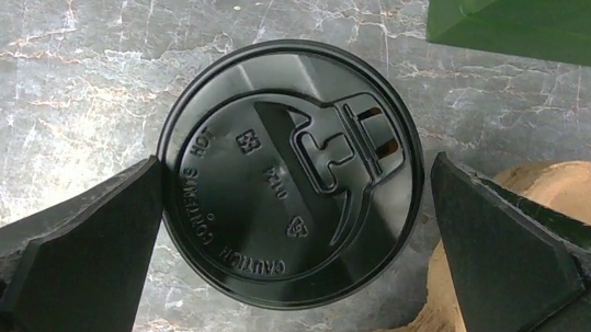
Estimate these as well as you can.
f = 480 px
I'm curious how wide the lid @ (290, 150) is. Measure in millimeters. Reply in plain English. Answer: I'd say 80 millimeters.
What depth would a depth sensor at the camera report for the lid @ (290, 150)? Measure in millimeters. Reply in plain English. Answer: I'd say 146 millimeters.
